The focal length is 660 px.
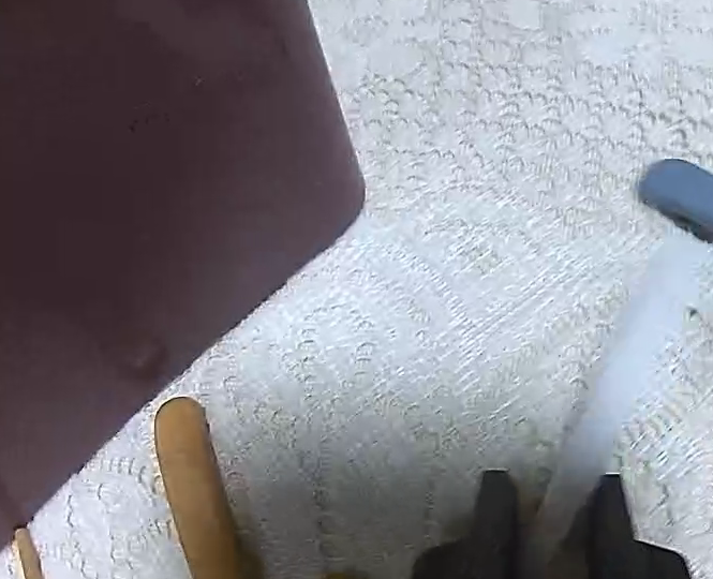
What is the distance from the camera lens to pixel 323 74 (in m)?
0.13

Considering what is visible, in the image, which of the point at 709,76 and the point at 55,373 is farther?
the point at 709,76

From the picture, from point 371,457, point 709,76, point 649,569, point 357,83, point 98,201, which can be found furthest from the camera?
point 357,83

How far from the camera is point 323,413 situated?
14.2cm

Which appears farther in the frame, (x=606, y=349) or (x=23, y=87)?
(x=606, y=349)

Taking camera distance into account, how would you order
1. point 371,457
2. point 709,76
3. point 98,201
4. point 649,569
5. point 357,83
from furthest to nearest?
point 357,83 → point 709,76 → point 371,457 → point 98,201 → point 649,569

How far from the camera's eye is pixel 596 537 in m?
0.10

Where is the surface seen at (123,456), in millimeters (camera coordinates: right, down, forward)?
(-59, 39, 151)

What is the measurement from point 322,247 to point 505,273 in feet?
0.15

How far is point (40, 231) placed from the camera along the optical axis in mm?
108

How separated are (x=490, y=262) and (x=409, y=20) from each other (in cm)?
9.4

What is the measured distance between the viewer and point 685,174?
13.9cm

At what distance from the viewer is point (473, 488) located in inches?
4.94

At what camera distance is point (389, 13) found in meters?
0.20

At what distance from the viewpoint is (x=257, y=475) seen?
0.457 feet

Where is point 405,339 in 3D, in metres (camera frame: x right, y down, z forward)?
(0.011, 0.011, 0.145)

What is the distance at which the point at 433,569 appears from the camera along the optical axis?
0.296 feet

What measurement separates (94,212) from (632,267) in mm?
113

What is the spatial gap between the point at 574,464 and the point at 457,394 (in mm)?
29

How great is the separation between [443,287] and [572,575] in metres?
0.07

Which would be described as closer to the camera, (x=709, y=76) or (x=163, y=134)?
(x=163, y=134)

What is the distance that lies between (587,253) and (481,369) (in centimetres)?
3.6

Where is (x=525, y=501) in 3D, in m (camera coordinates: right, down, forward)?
(0.032, 0.042, 0.121)
